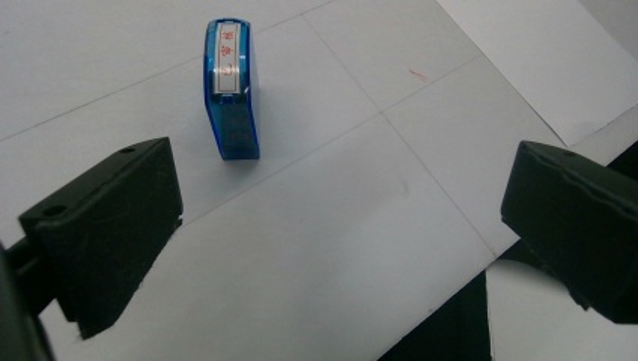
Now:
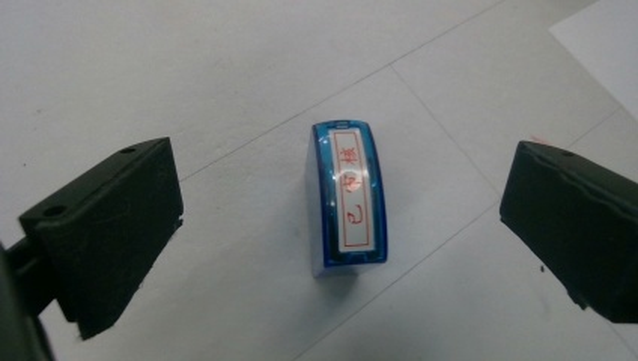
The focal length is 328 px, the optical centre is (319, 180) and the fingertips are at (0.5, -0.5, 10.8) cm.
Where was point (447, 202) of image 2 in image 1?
[336, 112]
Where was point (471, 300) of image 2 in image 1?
[347, 181]
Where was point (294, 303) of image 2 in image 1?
[205, 176]
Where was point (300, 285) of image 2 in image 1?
[212, 164]
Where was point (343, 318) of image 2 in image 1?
[244, 188]
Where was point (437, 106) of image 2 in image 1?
[336, 45]
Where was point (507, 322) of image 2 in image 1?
[374, 198]
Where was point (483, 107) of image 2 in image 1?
[374, 48]
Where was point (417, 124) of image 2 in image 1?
[319, 57]
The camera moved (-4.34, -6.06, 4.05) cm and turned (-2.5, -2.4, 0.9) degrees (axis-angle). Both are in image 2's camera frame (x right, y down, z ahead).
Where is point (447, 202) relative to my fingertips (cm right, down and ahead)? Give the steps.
Match in image 1: (336, 112)
Lens distortion: small
With the camera's turn undone = (336, 112) rotated by (2.5, 2.4, -0.9) degrees = (349, 96)
Shift in y = 96 − 202 = -106 px
Pixels from centre = 96 − 180 = -84 px
Depth = (focal length × move down − pixels from centre × move ahead) / shift = (328 × (-6.06) − (-84) × 4.05) / (-106) = (-1987.68 − (-340.2)) / (-106) = -1647.48 / (-106) = 15.5 cm
Right of the camera = (x − centre x) × depth / focal length = (447 − 319) × 15.5 / 328 = 6.0 cm
Down from the camera = (y − centre y) × depth / focal length = (202 − 180) × 15.5 / 328 = 1.0 cm
From the fingertips = (right, down, depth) − fingertips = (6.0, 1.0, 15.5) − (0.5, -0.5, 10.8) = (5.5, 1.5, 4.7) cm
Would the fingertips close on that exact spot? no
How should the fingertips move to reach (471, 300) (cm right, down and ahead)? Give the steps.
Match in image 1: (347, 181)
Lens distortion: small
With the camera's turn undone = (347, 181) rotated by (2.5, 2.4, -0.9) degrees = (361, 166)
Shift in y = 166 − 300 = -134 px
Pixels from centre = 166 − 180 = -14 px
Depth = (focal length × move down − pixels from centre × move ahead) / shift = (328 × (-6.06) − (-14) × 4.05) / (-134) = (-1987.68 − (-56.7)) / (-134) = -1930.98 / (-134) = 14.4 cm
Right of the camera = (x − centre x) × depth / focal length = (471 − 319) × 14.4 / 328 = 6.7 cm
Down from the camera = (y − centre y) × depth / focal length = (300 − 180) × 14.4 / 328 = 5.3 cm
From the fingertips = (right, down, depth) − fingertips = (6.7, 5.3, 14.4) − (0.5, -0.5, 10.8) = (6.2, 5.8, 3.6) cm
Would the fingertips close on that exact spot? no
